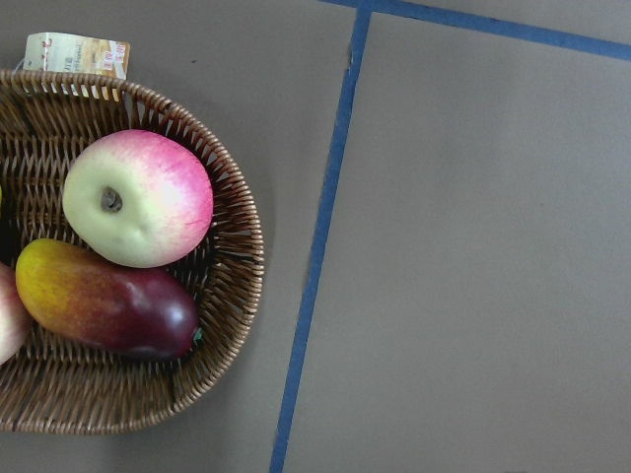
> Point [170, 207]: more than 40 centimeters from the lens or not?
No
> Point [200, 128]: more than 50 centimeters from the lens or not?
No
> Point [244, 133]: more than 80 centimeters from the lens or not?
No
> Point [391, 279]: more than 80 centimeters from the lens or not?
No
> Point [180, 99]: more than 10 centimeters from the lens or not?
Yes
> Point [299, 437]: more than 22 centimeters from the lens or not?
Yes
